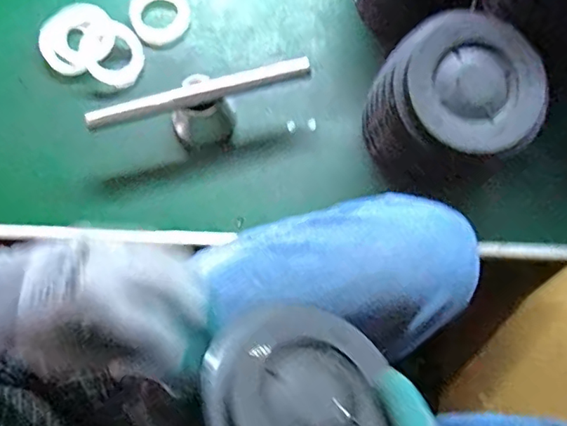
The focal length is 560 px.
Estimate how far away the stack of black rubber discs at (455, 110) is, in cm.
49.1
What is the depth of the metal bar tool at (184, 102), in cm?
51.6
